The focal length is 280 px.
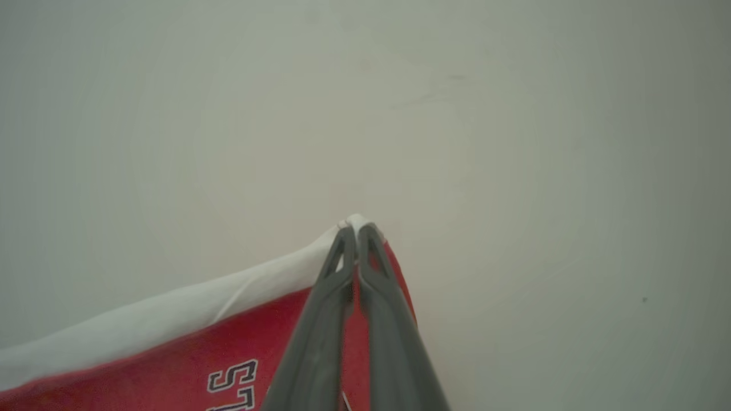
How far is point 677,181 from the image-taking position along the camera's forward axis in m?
0.18

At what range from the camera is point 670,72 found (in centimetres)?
18.7
